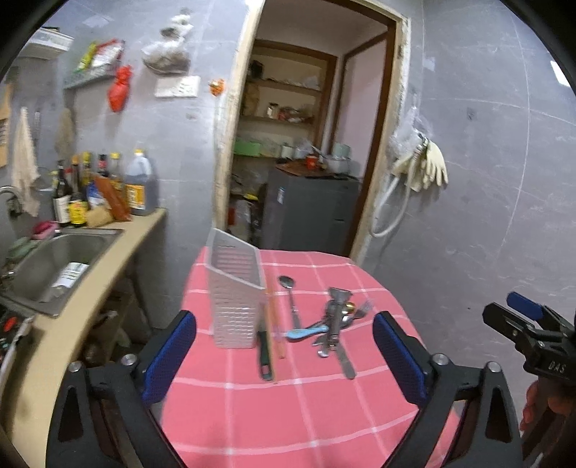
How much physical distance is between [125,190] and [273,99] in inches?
68.84

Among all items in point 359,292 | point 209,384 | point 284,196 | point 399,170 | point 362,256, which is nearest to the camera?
point 209,384

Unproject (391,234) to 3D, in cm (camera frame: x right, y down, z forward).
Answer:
(54.2, -7.9, 102.7)

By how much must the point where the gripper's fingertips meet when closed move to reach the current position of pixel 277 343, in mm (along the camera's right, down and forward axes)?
(-12, 127, 232)

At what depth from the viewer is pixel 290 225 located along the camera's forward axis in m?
1.35

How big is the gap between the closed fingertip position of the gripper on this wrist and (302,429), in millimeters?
214

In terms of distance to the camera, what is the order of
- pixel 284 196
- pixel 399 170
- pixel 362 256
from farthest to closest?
pixel 284 196 > pixel 362 256 > pixel 399 170

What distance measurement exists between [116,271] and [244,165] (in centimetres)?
181.0

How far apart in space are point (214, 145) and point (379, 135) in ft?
2.50

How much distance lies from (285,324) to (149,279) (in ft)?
2.83

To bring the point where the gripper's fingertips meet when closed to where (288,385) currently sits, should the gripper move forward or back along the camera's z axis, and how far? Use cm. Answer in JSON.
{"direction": "forward", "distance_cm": 15.4}

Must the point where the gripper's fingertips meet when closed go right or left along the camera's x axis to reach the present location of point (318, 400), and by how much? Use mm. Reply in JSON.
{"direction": "right", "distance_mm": 48}

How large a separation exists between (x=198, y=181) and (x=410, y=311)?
1.06 m

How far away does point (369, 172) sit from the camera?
3.290 feet

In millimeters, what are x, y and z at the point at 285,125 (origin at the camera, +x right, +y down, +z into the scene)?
(11, -1228, 1939)

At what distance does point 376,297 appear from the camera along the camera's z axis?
1.595 feet

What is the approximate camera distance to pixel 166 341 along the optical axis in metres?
0.07

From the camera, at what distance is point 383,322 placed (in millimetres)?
94

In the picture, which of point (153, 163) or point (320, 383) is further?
point (153, 163)

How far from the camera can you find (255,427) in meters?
0.21

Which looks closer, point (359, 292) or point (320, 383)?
point (320, 383)

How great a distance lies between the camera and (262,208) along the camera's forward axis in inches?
74.72

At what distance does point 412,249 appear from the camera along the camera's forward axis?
0.89 meters

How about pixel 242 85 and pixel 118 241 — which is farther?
pixel 242 85

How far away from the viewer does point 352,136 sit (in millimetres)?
1463

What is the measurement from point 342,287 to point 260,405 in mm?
338

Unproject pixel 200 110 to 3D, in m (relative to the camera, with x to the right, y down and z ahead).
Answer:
(-0.311, -0.519, 0.661)
